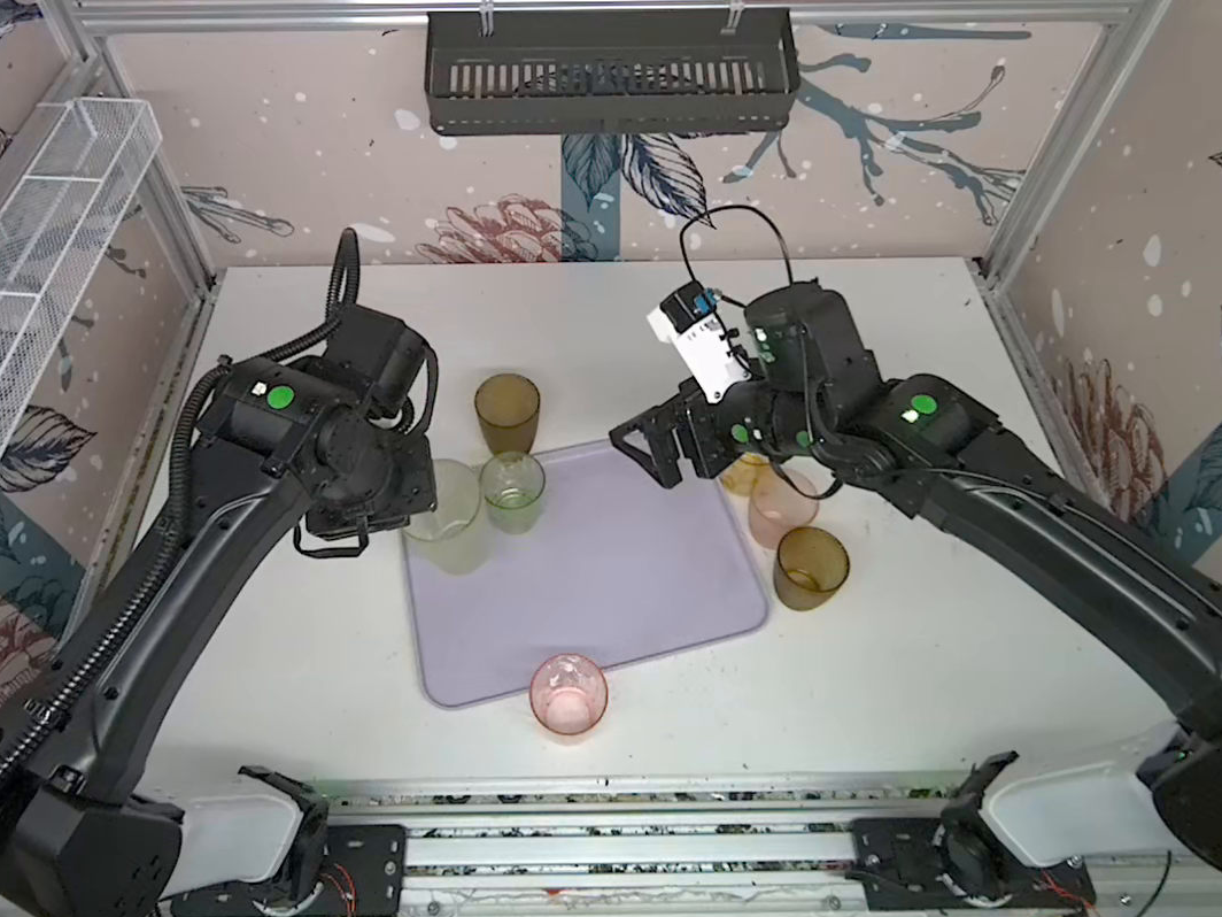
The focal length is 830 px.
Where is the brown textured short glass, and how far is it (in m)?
(810, 565), 0.899 m
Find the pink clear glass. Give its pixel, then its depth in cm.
(569, 698), 83.8 cm
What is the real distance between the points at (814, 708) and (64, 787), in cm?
69.4
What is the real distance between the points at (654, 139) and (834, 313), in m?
0.615
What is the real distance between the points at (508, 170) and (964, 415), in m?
0.756
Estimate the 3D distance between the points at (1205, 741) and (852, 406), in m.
0.251
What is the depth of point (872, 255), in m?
1.254
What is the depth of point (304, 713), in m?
0.833
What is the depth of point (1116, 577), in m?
0.452
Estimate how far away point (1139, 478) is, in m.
0.966
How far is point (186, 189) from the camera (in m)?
1.158
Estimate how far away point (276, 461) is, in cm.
47.0
